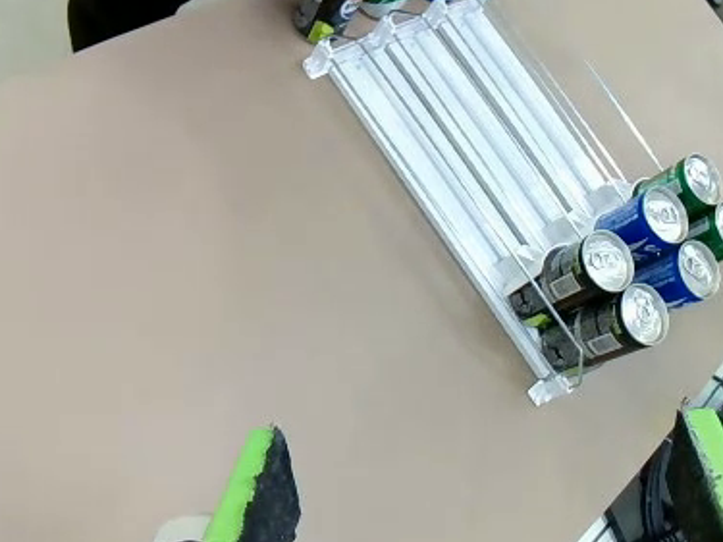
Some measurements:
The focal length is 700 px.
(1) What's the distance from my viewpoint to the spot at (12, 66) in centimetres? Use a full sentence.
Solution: The estimated depth of the spot at (12, 66) from the camera is 138.2 cm.
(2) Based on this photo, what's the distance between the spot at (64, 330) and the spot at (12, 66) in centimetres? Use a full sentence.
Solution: The spot at (12, 66) lies at a distance from the spot at (64, 330) of about 117.1 cm.
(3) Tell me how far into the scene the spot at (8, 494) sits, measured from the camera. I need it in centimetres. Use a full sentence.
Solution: The distance between the lens and the spot at (8, 494) is 43.0 cm.
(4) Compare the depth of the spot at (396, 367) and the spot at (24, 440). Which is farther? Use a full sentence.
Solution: Between the spot at (396, 367) and the spot at (24, 440), the more distant from the lens is the spot at (396, 367).
